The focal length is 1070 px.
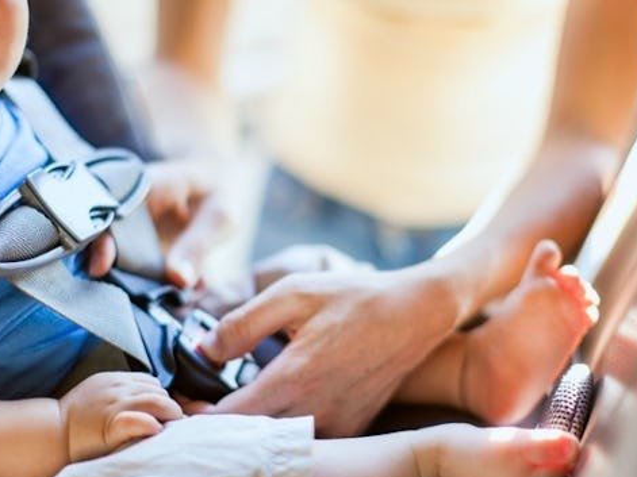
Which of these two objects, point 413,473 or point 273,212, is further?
point 273,212

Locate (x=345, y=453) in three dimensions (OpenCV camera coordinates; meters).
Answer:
(0.02, 0.15, 0.76)

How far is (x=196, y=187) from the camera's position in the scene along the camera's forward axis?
3.79 ft

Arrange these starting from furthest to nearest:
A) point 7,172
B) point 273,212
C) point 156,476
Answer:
point 273,212 > point 7,172 > point 156,476

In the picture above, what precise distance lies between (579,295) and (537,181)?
0.16 metres

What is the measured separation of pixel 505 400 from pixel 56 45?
1.89 ft

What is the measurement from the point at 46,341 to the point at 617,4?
23.0 inches

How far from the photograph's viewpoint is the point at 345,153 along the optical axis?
74.0 inches

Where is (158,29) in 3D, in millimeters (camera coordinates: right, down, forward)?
(-217, -285, 1441)

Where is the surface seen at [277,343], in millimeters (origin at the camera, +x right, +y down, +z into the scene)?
(-37, 96, 967)

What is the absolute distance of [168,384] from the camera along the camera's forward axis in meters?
0.86

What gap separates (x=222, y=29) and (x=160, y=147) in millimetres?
240

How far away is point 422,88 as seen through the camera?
1770 millimetres

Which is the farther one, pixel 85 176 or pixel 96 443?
pixel 85 176

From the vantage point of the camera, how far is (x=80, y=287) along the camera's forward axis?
2.72 feet

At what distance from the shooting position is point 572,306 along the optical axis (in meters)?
0.88

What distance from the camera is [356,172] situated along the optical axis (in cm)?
190

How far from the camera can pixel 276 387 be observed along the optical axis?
2.81ft

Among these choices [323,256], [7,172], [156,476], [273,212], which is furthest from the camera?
[273,212]

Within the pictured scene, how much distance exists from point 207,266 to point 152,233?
27 cm

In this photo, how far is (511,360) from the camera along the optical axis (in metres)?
0.91

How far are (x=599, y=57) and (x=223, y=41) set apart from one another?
0.60 metres

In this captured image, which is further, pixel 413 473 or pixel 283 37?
pixel 283 37
